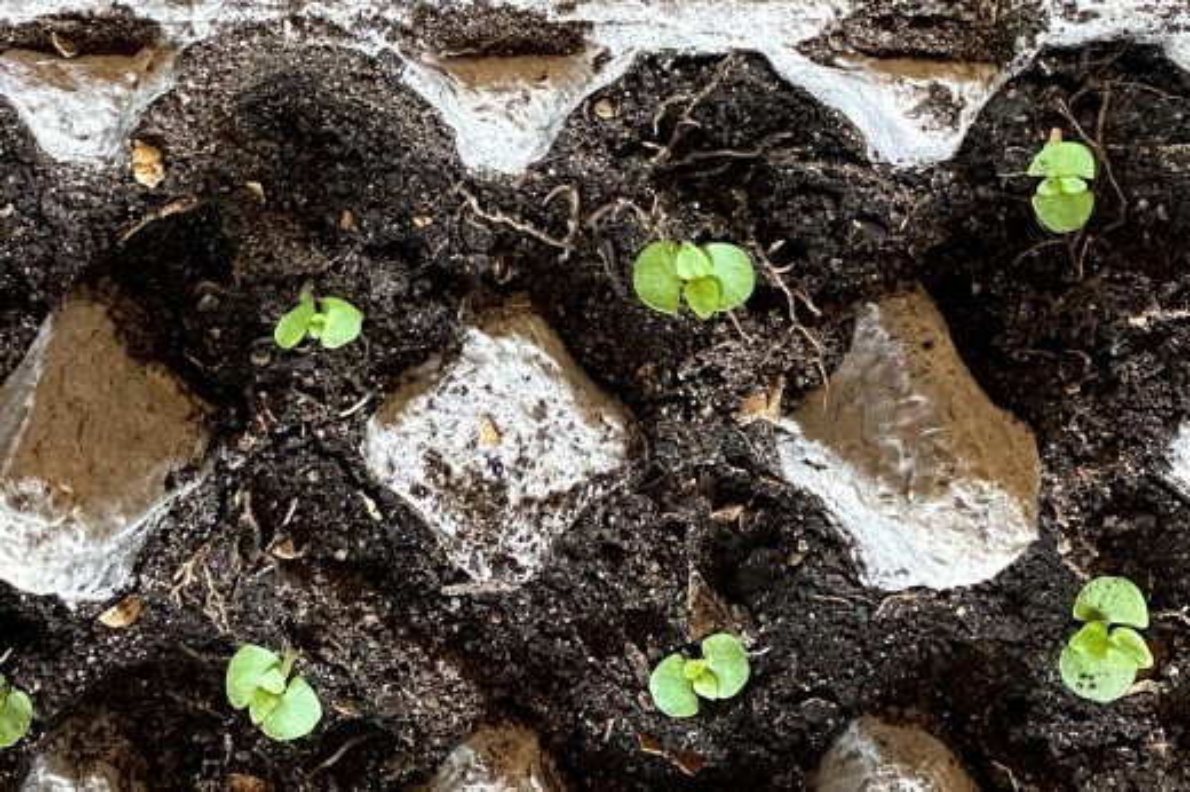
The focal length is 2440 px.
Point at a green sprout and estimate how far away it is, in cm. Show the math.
Location: (694, 278)
Endpoints: (632, 275), (754, 278)
Size in pixels = sqrt((754 - 632)^2 + (278 - 275)^2) = 122 px
True size ≈ 1.4 cm
Distance = focal length * true size / size in pixels = 2440 * 1.4 / 122 = 28.0 cm
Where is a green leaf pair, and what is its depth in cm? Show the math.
Location: (1104, 642)
Endpoints: (1095, 699), (1120, 577)
Size in pixels = sqrt((1120 - 1095)^2 + (699 - 577)^2) = 125 px
True size ≈ 1.5 cm
Distance = focal length * true size / size in pixels = 2440 * 1.5 / 125 = 29.3 cm
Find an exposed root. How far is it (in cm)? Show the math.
Location: (529, 227)
Endpoints: (456, 191), (577, 225)
Size in pixels = sqrt((577 - 456)^2 + (225 - 191)^2) = 126 px
True size ≈ 1.5 cm
Distance = focal length * true size / size in pixels = 2440 * 1.5 / 126 = 29.0 cm
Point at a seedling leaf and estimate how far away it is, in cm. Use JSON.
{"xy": [657, 278], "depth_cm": 28.4}
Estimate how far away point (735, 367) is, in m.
0.290
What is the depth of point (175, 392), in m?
0.289
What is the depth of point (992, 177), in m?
0.289
